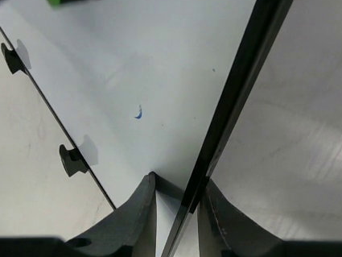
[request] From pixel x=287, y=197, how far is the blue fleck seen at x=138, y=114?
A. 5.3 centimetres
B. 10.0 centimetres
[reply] B.
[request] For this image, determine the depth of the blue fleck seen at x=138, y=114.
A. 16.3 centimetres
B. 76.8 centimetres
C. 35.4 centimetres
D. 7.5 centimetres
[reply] A.
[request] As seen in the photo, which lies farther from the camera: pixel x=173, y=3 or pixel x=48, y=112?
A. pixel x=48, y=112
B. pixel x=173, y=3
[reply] A.
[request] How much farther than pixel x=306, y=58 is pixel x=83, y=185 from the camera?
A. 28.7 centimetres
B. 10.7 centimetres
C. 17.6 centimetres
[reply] B.
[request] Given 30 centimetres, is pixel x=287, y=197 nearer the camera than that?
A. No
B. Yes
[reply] B.
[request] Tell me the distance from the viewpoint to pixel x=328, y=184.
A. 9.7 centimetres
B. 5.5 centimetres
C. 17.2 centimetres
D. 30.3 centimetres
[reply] C.
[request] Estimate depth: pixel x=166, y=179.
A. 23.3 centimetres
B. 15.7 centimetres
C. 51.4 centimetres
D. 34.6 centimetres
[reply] B.
